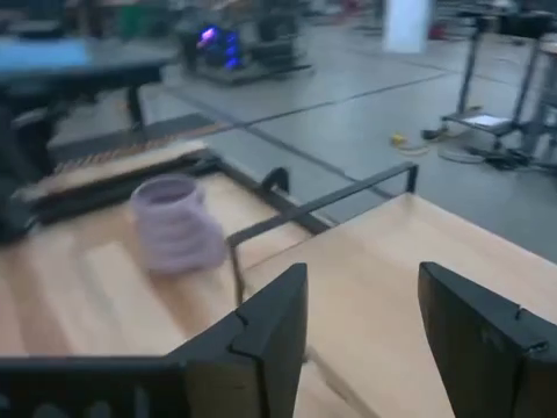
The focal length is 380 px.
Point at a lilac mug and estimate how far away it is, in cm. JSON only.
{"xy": [180, 231], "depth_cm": 45.3}
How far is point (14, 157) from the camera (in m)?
0.34
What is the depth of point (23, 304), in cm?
43.9
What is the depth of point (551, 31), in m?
2.58
